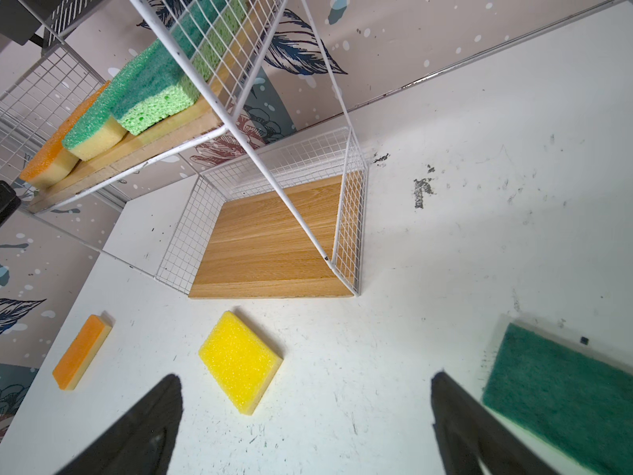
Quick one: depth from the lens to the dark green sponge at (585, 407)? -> The camera sees the dark green sponge at (585, 407) at a depth of 7.8 in.
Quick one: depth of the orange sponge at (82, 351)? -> The camera sees the orange sponge at (82, 351) at a depth of 19.7 in.
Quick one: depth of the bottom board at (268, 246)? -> The camera sees the bottom board at (268, 246) at a depth of 16.4 in.
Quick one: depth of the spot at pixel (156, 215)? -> The camera sees the spot at pixel (156, 215) at a depth of 26.6 in.
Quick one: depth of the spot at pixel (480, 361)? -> The camera sees the spot at pixel (480, 361) at a depth of 9.9 in.
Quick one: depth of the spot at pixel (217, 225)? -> The camera sees the spot at pixel (217, 225) at a depth of 19.9 in.
